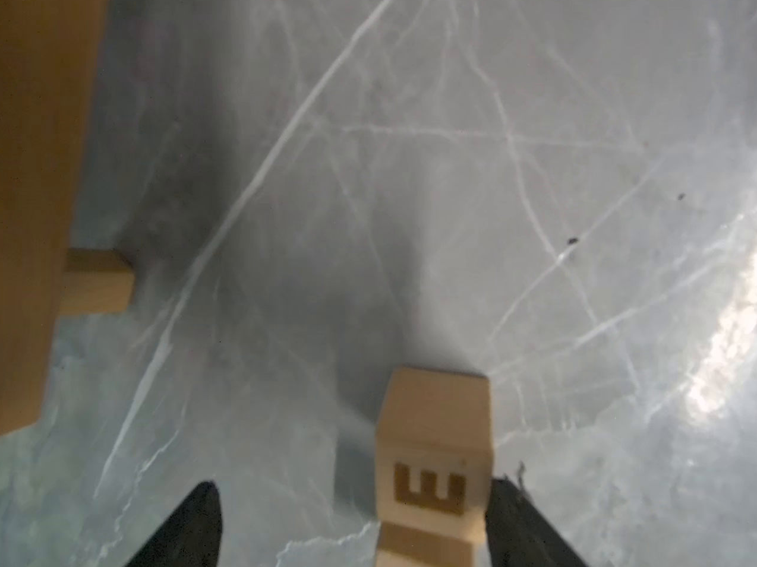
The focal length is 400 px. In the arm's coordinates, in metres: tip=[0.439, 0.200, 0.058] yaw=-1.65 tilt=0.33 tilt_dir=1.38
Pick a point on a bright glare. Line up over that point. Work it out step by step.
Bright glare: at (754, 269)
Spot straight below the gripper: (388, 380)
Offset right in the picture ~ 0.083 m
Offset up in the picture ~ 0.049 m
Picture right, in the arm's axes = (cos(yaw), sin(yaw)) = (cos(-1.65), sin(-1.65)) = (-0.079, -0.997)
Picture up, in the arm's axes = (-sin(yaw), cos(yaw)) = (0.997, -0.079)
Move = offset right * picture right + offset up * picture up = 0.083 * (-0.079, -0.997) + 0.049 * (0.997, -0.079) = (0.042, -0.087) m
Goal = tip + move = (0.439, 0.200) + (0.042, -0.087) = (0.481, 0.113) m
Distance to move = sqrt(0.042**2 + (-0.087)**2) = 0.097 m
Already lined up (within 0.02 m)? 0.097 >= 0.02, so no
